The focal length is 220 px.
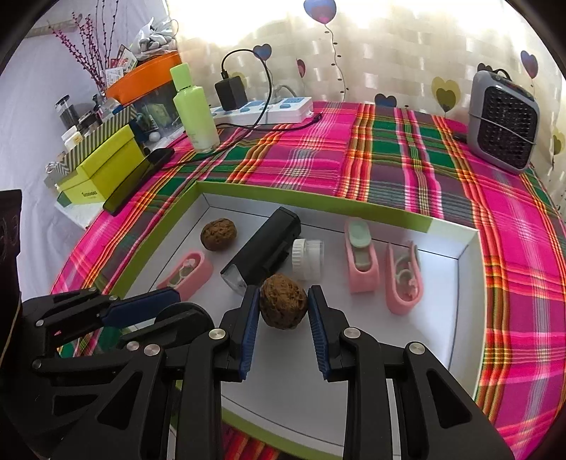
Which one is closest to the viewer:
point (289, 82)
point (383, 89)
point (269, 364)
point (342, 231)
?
point (269, 364)

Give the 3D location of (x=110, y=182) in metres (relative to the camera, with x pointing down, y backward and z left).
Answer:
(-0.111, -0.330, 0.344)

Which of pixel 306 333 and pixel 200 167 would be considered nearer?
pixel 306 333

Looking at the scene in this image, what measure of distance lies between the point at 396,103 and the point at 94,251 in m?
0.583

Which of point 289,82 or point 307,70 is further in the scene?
point 289,82

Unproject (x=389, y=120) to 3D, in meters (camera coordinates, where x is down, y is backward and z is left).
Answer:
(-0.191, -0.287, -0.177)

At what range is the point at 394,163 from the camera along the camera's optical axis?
211mm

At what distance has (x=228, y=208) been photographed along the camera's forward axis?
0.677 feet

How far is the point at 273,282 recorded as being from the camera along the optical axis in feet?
0.383

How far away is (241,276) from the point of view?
0.130 meters

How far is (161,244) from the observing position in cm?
17.3

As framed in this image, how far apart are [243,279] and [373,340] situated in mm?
84

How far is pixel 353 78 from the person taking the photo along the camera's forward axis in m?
0.332

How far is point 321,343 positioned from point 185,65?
354 millimetres

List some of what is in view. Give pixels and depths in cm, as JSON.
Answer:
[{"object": "white box", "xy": [460, 318], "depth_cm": 9.7}, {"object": "black flashlight", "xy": [261, 247], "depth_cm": 14.0}]

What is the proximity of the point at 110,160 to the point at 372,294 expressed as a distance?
1.582 feet

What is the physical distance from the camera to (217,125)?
0.376 meters

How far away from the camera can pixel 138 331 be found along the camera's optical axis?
0.088m
